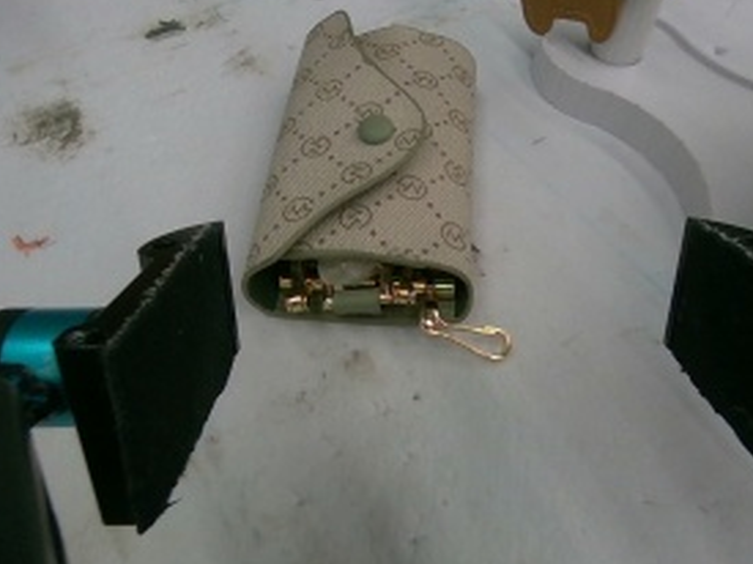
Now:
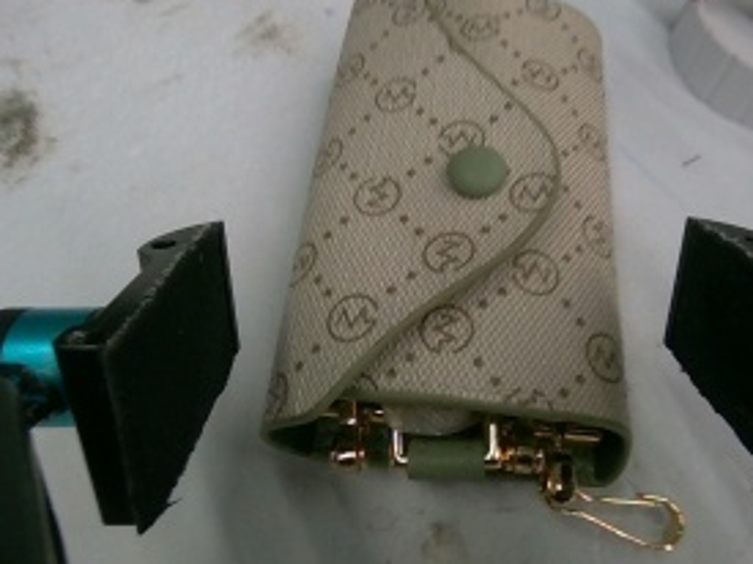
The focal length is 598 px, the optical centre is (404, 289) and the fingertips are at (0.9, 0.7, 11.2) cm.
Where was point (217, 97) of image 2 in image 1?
[210, 103]
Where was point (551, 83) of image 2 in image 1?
[432, 84]
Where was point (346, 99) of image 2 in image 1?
[298, 95]
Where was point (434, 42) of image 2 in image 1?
[354, 58]
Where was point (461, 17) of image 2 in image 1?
[375, 45]
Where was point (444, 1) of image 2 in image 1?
[366, 36]
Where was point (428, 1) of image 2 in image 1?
[353, 34]
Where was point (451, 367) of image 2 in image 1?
[357, 236]
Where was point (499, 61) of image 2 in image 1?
[398, 71]
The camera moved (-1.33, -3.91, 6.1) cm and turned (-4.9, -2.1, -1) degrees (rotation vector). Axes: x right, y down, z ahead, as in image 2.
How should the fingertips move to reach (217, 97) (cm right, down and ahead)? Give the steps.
Match in image 1: (210, 103)
Lens distortion: small
Without the rotation = (210, 103) rotated by (4.9, 2.1, 1) degrees = (232, 44)
Parallax in y = 44 - 97 = -53 px
Pixels from centre = 44 - 289 = -245 px
Depth = (focal length · move down - pixels from centre · move ahead) / parallax = (598 · (-3.91) - (-245) · 6.1) / (-53) = (-2338.18 - (-1494.5)) / (-53) = -843.68 / (-53) = 15.9 cm
Right of the camera = (x - centre x) · depth / focal length = (217 - 404) · 15.9 / 598 = -5.0 cm
Down from the camera = (y - centre y) · depth / focal length = (97 - 289) · 15.9 / 598 = -5.1 cm
Offset = (right, down, depth) - fingertips = (-5.0, -5.1, 15.9) - (0.9, 0.7, 11.2) = (-5.9, -5.8, 4.7) cm
Is that point where the fingertips would close? no
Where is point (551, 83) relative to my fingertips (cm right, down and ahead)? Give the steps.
Match in image 1: (432, 84)
Lens distortion: small
Without the rotation = (432, 84) rotated by (4.9, 2.1, 1) degrees = (460, 25)
Parallax in x = 460 - 551 = -91 px
Pixels from centre = 460 - 404 = 56 px
Depth = (focal length · move right - pixels from centre · move ahead) / parallax = (598 · (-1.33) - 56 · 6.1) / (-91) = (-795.34 - 341.6) / (-91) = -1136.94 / (-91) = 12.5 cm
Right of the camera = (x - centre x) · depth / focal length = (551 - 404) · 12.5 / 598 = 3.1 cm
Down from the camera = (y - centre y) · depth / focal length = (83 - 289) · 12.5 / 598 = -4.3 cm
Offset = (right, down, depth) - fingertips = (3.1, -4.3, 12.5) - (0.9, 0.7, 11.2) = (2.2, -5.0, 1.3) cm
Is that point where the fingertips would close? no
